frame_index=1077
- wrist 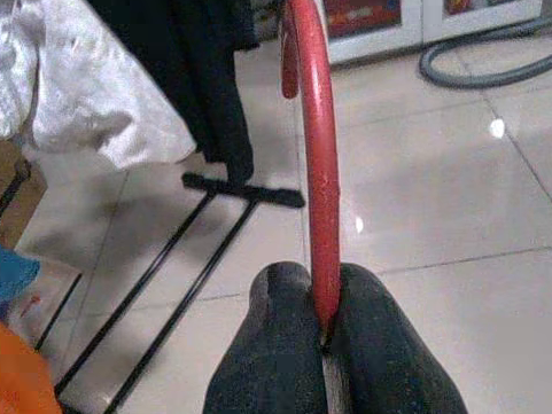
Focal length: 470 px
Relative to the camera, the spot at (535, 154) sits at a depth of 105.0 centimetres.
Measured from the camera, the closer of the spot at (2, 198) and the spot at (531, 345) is the spot at (531, 345).
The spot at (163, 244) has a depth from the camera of 113.2 centimetres.
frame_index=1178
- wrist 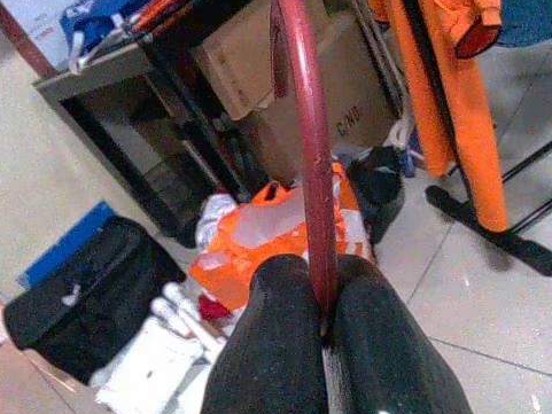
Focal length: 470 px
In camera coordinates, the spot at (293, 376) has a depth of 6.2 centimetres.
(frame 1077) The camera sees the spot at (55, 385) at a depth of 90.8 centimetres.
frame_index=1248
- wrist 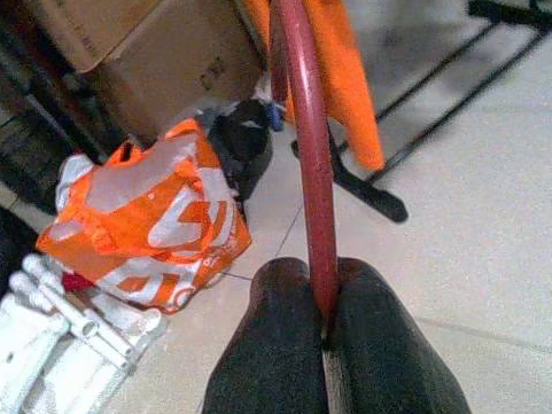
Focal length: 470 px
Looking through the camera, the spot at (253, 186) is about 113.9 centimetres away.
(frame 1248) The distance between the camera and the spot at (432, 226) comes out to 89.7 centimetres.
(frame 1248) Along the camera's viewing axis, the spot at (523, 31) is 115.5 centimetres out.
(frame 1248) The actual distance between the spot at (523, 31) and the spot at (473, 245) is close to 64.6 centimetres.
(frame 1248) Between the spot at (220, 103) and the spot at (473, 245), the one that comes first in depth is the spot at (473, 245).
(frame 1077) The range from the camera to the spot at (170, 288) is 103.5 centimetres.
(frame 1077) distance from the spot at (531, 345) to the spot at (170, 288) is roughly 72.1 centimetres
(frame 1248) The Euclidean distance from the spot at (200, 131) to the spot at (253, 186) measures 31.1 centimetres.
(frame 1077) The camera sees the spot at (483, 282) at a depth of 87.9 centimetres.
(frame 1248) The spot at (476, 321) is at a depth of 75.6 centimetres.
